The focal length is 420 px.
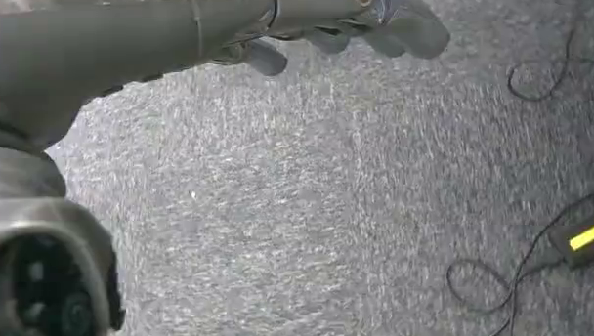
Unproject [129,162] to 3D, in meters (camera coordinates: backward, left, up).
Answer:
(-1.075, 0.406, 0.012)

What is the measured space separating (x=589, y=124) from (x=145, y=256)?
0.919m

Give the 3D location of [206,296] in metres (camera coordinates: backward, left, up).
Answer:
(-0.848, 0.179, -0.258)

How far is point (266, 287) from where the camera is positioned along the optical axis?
80.9 cm

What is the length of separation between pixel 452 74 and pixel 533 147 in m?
0.222

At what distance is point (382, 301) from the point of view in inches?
27.98

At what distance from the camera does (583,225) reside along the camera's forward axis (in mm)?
614

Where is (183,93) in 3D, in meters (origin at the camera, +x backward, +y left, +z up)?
(-1.115, 0.286, 0.189)

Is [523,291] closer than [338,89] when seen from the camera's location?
Yes

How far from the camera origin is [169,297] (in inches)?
34.56

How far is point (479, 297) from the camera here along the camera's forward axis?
0.647 meters

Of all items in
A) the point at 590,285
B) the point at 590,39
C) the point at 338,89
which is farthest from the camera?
the point at 338,89

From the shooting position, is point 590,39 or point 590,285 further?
point 590,39

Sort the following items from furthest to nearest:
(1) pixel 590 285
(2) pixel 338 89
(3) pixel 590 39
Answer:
(2) pixel 338 89
(3) pixel 590 39
(1) pixel 590 285

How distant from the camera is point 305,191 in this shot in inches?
33.88

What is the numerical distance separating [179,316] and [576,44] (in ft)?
3.070

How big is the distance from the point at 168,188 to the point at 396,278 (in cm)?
56.5

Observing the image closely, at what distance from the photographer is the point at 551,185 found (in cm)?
66.9

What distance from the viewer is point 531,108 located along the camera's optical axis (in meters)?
0.734

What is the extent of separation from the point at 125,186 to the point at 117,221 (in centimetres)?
8.9

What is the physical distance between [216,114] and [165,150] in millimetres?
151

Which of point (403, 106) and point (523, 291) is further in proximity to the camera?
point (403, 106)

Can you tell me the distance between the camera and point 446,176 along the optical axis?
0.751 metres
